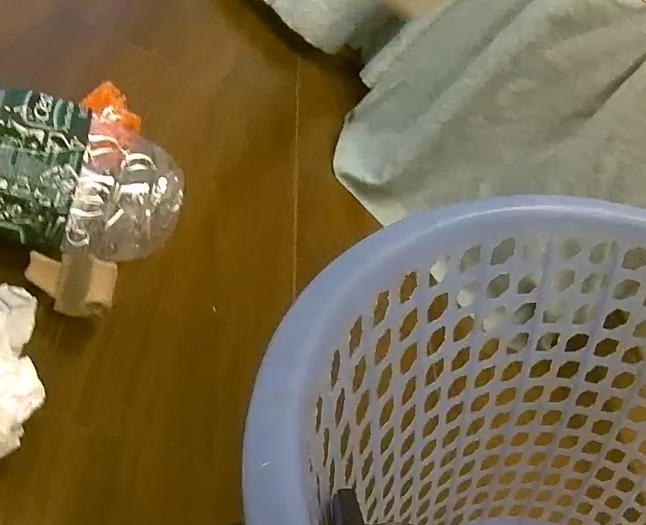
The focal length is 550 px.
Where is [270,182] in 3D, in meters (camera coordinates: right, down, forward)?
(-0.048, -0.076, 0.528)

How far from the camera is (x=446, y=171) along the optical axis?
618mm

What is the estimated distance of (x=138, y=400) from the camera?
29.4 cm

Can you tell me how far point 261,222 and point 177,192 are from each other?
5.38 inches

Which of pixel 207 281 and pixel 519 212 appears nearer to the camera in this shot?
pixel 519 212

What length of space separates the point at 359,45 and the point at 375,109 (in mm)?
234

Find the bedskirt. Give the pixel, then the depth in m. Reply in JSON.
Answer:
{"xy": [620, 45], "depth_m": 0.502}

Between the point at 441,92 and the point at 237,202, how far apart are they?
0.290m

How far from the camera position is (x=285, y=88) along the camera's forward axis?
0.697 metres

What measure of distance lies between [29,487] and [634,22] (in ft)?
2.106

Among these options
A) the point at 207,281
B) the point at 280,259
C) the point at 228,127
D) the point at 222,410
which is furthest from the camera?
the point at 228,127

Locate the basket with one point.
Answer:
(620,389)

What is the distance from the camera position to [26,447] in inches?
9.25

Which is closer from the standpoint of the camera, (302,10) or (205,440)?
(205,440)

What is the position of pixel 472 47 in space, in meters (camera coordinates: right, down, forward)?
(0.168, -0.253, 0.605)

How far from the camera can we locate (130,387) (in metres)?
0.297

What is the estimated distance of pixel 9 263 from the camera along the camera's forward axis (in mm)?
292

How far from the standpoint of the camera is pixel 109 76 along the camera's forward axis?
483mm

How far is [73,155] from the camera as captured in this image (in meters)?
0.309

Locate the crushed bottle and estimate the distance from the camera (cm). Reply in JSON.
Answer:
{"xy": [23, 180], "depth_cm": 28.6}
